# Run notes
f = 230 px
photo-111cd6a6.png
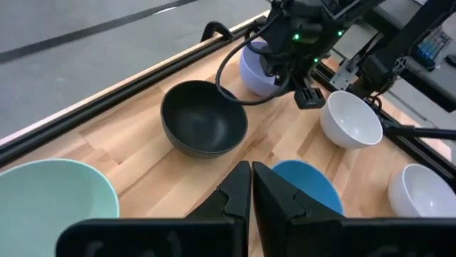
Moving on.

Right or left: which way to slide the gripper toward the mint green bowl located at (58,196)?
Left
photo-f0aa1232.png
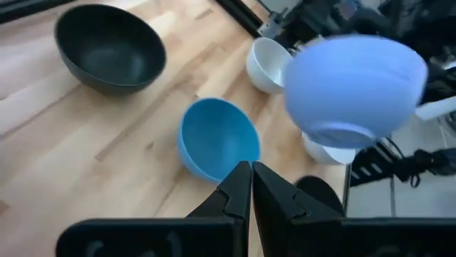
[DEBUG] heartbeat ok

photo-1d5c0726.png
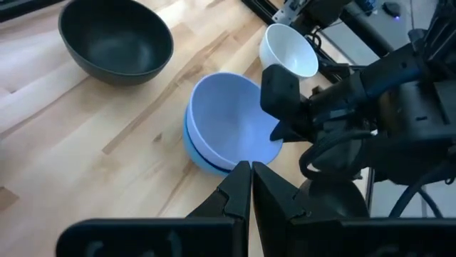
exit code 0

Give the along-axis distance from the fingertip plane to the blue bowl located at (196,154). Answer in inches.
7.4 in
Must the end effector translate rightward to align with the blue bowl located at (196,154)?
No
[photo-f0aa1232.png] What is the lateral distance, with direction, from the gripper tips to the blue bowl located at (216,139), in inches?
Left 1.4 in
